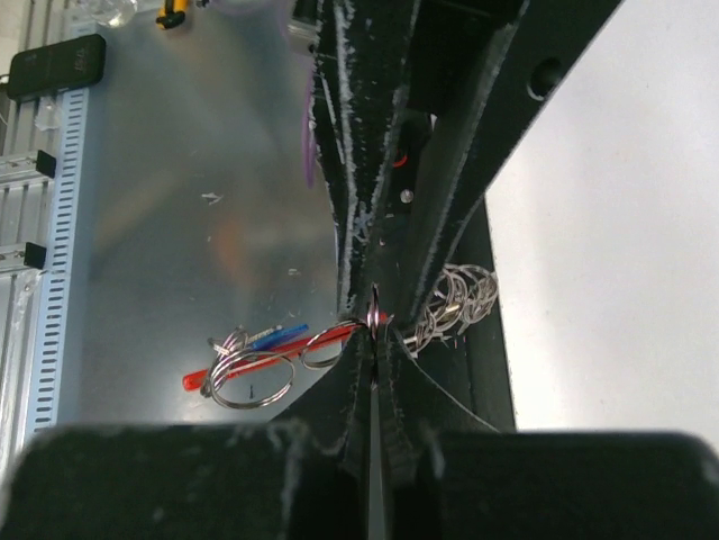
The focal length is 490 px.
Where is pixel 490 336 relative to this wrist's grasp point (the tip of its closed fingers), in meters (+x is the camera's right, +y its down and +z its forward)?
(0.125, 0.047, 0.324)

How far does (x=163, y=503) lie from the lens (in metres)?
0.030

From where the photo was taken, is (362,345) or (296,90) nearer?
(362,345)

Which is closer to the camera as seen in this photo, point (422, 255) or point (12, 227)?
point (422, 255)

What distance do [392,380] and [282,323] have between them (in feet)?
1.440

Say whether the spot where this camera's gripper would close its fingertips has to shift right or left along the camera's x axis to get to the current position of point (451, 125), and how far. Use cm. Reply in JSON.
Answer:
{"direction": "right", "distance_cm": 2.0}

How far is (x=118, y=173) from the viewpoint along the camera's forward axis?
62.4 centimetres

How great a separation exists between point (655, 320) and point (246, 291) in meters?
0.416

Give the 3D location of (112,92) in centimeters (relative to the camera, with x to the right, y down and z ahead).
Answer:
(-32.9, -23.7, 66.0)

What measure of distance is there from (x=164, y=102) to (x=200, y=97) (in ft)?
0.167

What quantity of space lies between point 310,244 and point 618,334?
1.066 feet

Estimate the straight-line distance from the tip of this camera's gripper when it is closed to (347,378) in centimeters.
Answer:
5.2

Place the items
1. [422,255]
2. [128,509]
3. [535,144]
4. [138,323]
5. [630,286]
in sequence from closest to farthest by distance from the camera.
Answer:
[128,509]
[422,255]
[630,286]
[535,144]
[138,323]

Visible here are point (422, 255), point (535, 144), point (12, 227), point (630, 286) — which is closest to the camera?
point (422, 255)

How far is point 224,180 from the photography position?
58.6 cm

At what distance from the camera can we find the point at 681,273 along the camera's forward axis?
446 mm

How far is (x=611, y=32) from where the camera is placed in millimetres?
523

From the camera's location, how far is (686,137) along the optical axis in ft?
1.563

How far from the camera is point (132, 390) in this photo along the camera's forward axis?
54.6 cm

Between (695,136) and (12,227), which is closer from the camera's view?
(695,136)

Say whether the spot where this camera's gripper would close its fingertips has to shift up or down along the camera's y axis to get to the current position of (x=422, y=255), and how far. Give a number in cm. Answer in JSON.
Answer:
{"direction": "up", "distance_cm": 2.3}

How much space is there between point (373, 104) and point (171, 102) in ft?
1.965

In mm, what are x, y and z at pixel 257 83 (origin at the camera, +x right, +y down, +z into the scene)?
(-126, -232, 610)

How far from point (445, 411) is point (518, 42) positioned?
0.080 metres

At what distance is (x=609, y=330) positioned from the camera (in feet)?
1.473

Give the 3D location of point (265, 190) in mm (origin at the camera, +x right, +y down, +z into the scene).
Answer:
(-108, -92, 569)

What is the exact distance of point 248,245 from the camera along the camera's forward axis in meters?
0.556
